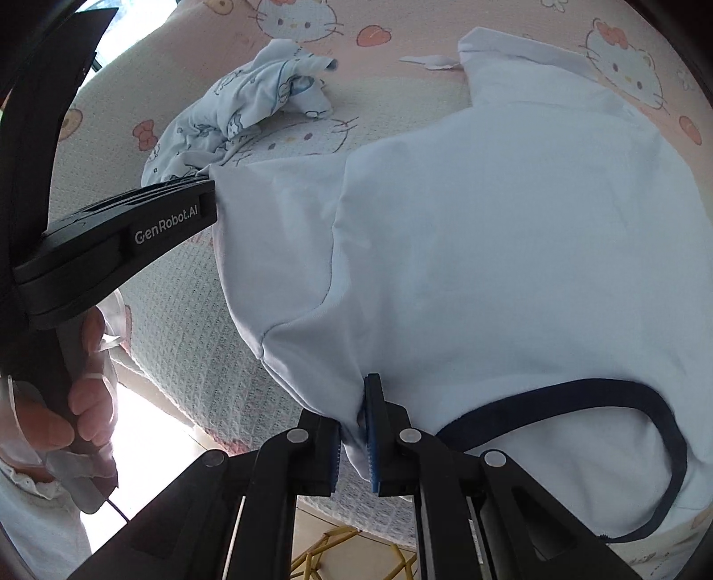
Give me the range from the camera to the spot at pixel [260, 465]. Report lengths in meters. Somewhere near 0.062 m.
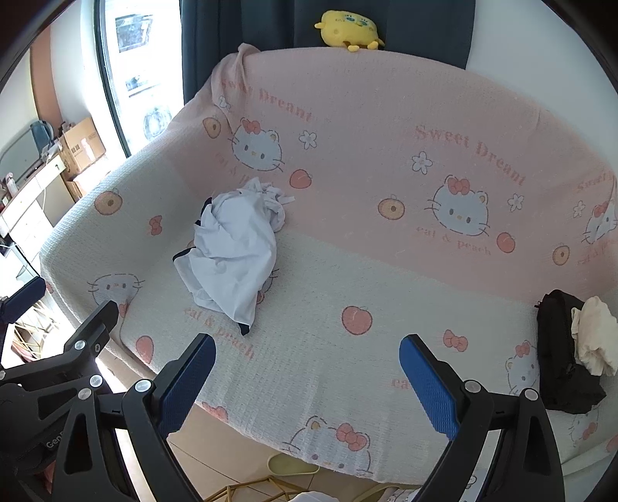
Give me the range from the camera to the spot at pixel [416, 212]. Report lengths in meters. Somewhere near 0.553 m.
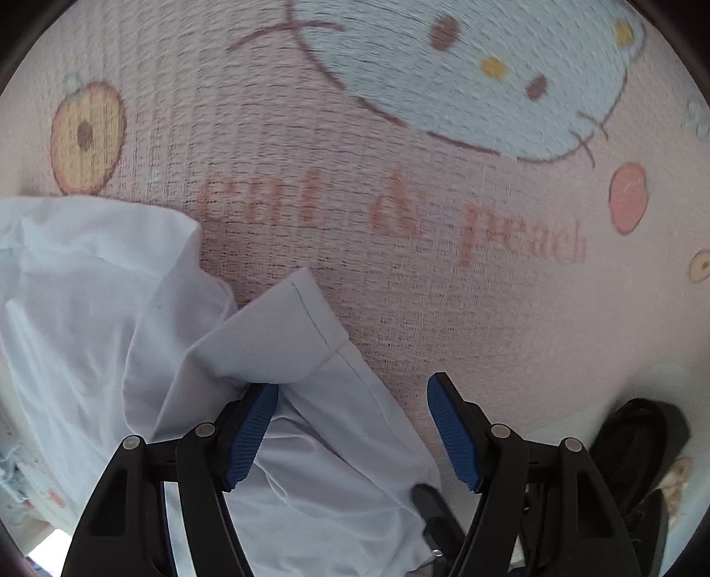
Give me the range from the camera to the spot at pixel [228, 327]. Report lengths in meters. Somewhere near 0.086 m.
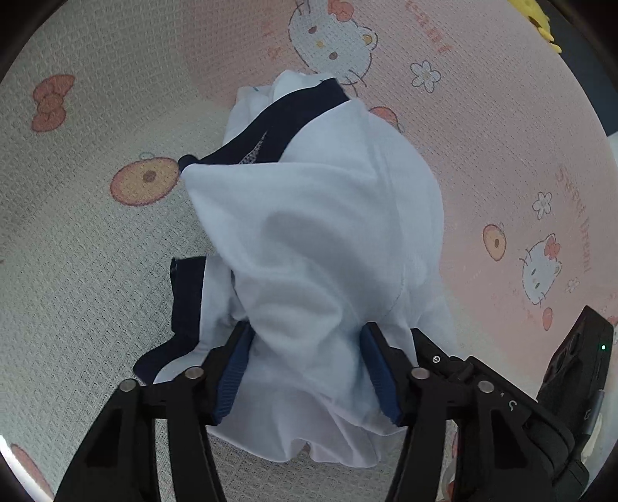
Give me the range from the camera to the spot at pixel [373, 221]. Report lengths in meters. Somewhere near 0.098 m.
